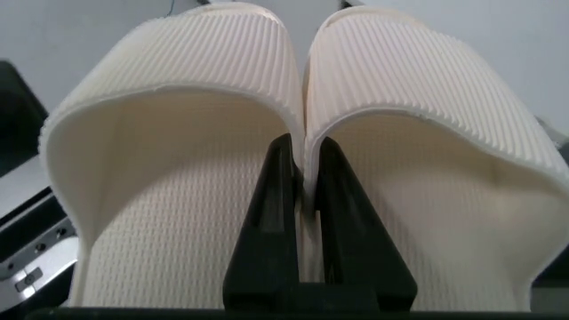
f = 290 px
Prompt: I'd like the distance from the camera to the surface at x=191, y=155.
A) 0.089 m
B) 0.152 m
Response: B) 0.152 m

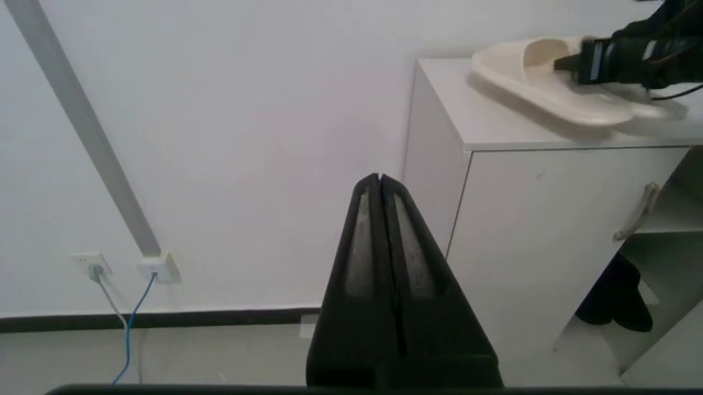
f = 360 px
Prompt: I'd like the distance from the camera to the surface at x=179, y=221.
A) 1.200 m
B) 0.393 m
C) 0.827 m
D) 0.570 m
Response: C) 0.827 m

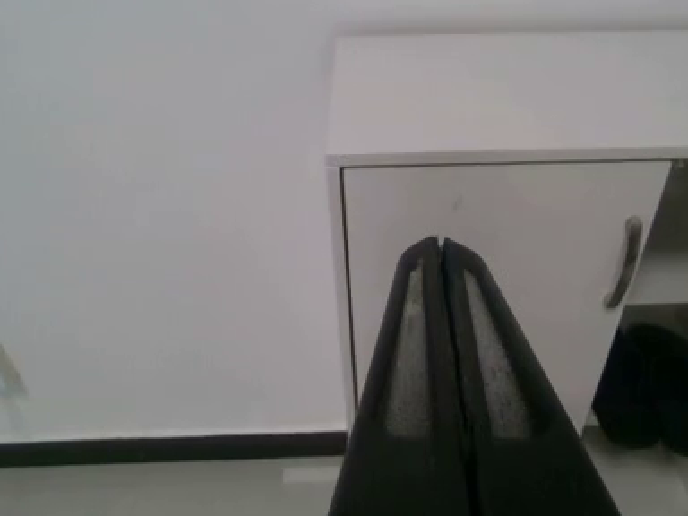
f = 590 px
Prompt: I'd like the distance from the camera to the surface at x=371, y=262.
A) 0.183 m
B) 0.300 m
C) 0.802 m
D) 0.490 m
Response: D) 0.490 m

